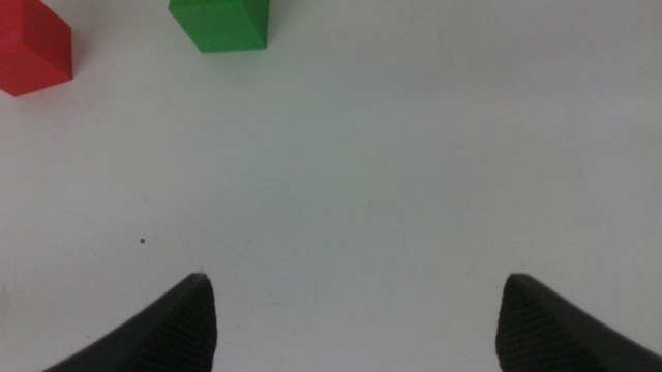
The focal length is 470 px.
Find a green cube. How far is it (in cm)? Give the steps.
Position in the image: (219, 24)
Edges: (181, 26), (267, 26)
Apparent size = 267 - 181 = 86 px
Physical size ≈ 6.0 cm
Distance = focal length * physical size / apparent size = 470 * 6.0 / 86 = 32.8 cm
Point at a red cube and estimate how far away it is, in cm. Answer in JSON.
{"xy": [33, 47], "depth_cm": 33.1}
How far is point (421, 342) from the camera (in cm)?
26.8
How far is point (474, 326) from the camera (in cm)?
26.6
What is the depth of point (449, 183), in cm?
29.2
